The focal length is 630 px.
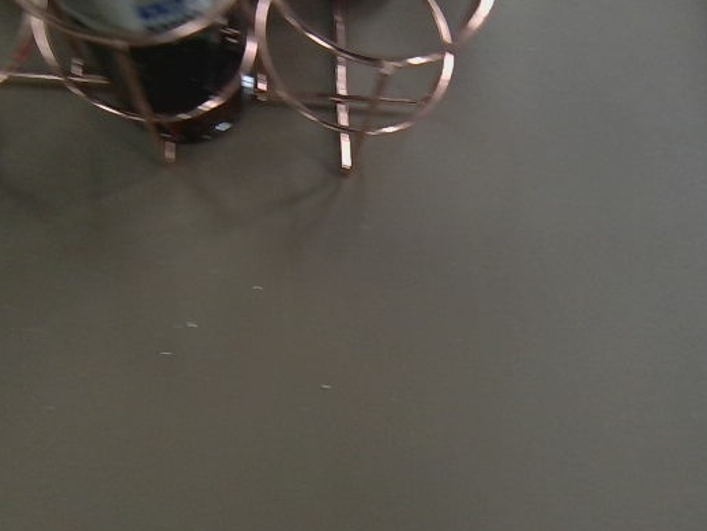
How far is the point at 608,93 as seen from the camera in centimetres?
37.3

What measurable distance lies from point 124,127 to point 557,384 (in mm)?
259

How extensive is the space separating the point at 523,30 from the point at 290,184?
6.61 inches

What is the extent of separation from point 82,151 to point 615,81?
29.9 centimetres

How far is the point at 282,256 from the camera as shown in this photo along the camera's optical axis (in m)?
0.322

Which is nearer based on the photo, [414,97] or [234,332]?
[234,332]

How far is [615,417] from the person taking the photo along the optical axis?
13.09 inches

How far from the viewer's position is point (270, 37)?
1.130 ft

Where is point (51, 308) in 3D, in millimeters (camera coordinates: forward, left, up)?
(300, 141, -20)

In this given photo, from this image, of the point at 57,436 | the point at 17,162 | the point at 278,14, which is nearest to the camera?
the point at 57,436

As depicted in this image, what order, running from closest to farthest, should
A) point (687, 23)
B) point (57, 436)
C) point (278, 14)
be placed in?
1. point (57, 436)
2. point (278, 14)
3. point (687, 23)

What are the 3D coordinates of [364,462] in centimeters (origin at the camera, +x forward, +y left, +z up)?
(30.7, -0.5, -9.6)

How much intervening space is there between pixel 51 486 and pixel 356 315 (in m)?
0.160

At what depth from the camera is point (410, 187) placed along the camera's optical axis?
341mm

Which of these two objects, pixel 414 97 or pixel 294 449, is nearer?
pixel 294 449

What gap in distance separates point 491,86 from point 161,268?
0.206 metres

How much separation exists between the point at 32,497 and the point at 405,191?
0.755 feet

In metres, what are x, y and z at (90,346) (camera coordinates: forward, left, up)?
(0.299, 0.123, -0.038)

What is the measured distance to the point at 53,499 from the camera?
0.930 ft

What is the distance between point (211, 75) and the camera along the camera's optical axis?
0.266 m

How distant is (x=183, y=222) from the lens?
1.041 feet

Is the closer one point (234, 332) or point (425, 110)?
point (234, 332)

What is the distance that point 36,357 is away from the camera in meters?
0.294
